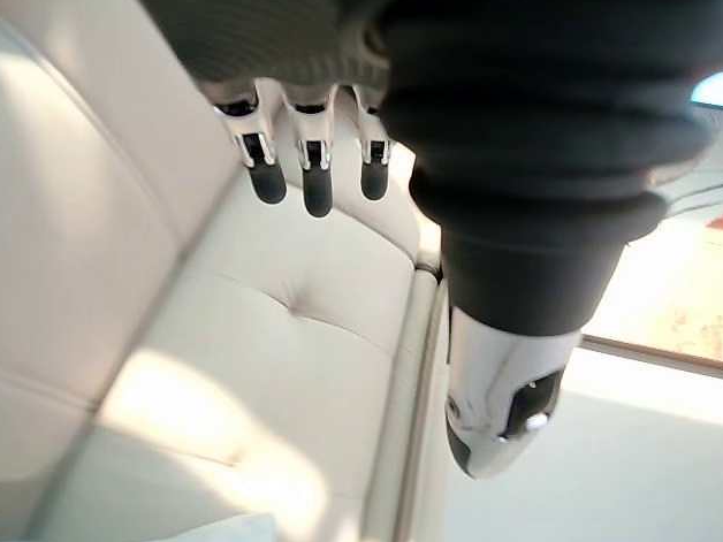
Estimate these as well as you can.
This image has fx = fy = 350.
Given the spot at column 155, row 18 and the spot at column 286, row 292, return the one farther from the camera.
the spot at column 286, row 292
Taking 10 cm as the threshold, is the spot at column 558, row 166 beyond it from the camera?
no
distance from camera to the spot at column 350, row 336? Report lengths in centimetres.
61.6 cm
How far back from the lens is the spot at column 243, row 418? Report lengths in centimetres.
46.3 cm
I need to know which of the spot at column 503, row 418 and the spot at column 248, row 60 is farther from the camera.
the spot at column 503, row 418
